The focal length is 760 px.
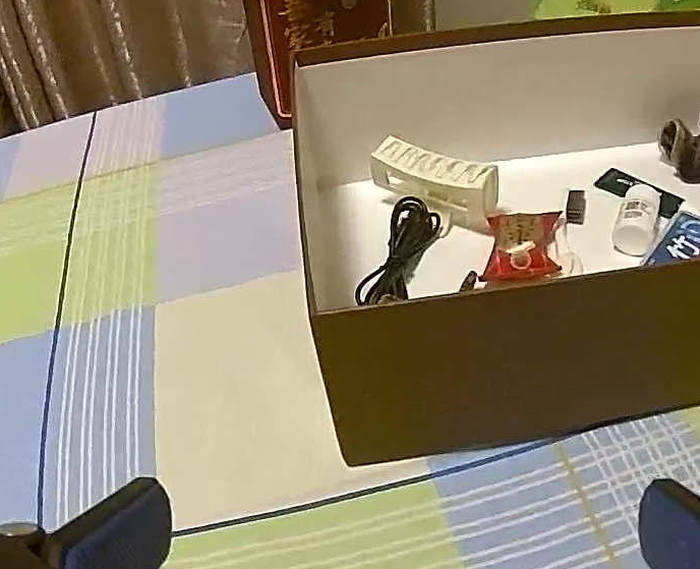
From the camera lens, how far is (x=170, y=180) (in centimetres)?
60.0

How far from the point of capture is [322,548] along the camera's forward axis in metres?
0.36

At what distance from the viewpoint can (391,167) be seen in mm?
505

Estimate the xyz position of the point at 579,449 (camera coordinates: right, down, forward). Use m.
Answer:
(0.122, 0.088, 0.388)

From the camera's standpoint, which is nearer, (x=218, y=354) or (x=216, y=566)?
(x=216, y=566)

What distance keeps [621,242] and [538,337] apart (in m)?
0.18

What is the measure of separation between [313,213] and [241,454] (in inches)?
5.44

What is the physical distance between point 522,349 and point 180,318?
0.792 ft

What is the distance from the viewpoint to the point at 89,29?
4.722 feet

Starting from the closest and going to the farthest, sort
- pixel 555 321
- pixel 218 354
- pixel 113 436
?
pixel 555 321, pixel 113 436, pixel 218 354

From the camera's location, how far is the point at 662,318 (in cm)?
33.5

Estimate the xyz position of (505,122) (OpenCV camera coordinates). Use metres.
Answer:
(0.112, -0.119, 0.539)

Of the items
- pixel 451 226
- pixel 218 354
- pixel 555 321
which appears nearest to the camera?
pixel 555 321

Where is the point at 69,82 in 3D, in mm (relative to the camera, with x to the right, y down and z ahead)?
(-595, -424, 1490)

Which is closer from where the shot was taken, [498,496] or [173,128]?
[498,496]

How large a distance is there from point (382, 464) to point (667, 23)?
0.36 meters

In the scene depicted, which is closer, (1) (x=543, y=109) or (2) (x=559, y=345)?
(2) (x=559, y=345)

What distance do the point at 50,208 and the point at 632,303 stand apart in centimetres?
46.6

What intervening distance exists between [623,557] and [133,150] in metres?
0.51

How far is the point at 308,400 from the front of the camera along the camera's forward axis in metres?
0.43

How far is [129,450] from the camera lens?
0.42 m

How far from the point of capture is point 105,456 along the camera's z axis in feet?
1.37

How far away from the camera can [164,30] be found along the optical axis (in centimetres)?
152.5
